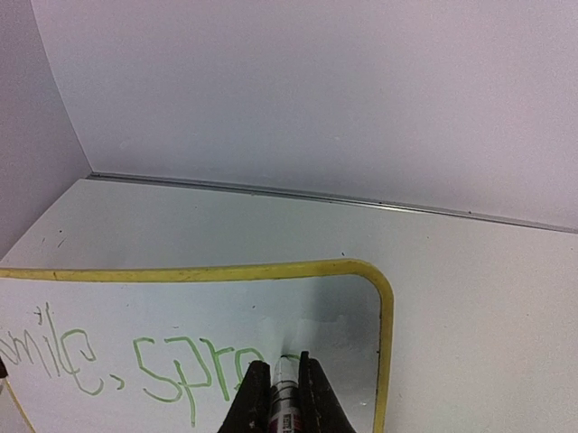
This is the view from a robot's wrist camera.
* **point (x=398, y=345) distance from viewpoint (meters):** 0.291
* **point (x=398, y=345) / point (x=494, y=408) distance (meters):** 0.126
* **sensor-to-point (x=301, y=142) distance (meters):** 0.471
* **viewer distance to point (x=283, y=133) (meters):** 0.470
* **point (x=494, y=408) z distance from camera (meters):** 0.215
